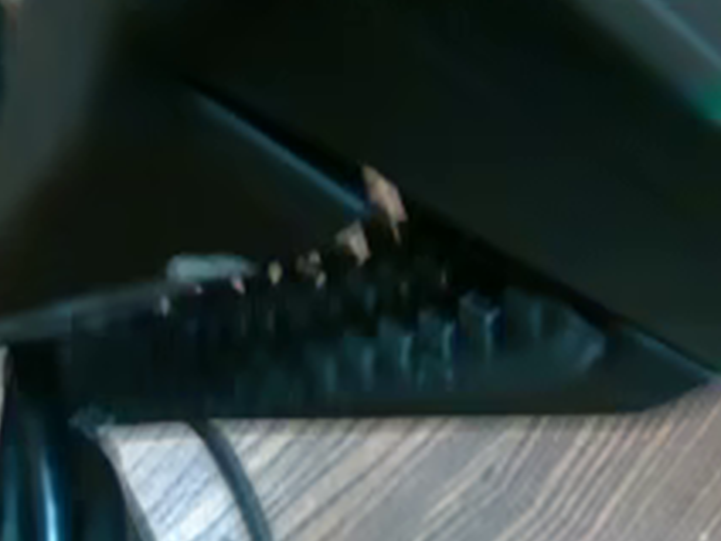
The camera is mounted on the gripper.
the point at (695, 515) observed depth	41.7 centimeters
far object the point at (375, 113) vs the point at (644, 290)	the point at (644, 290)
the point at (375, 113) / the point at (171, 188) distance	1.4 centimeters
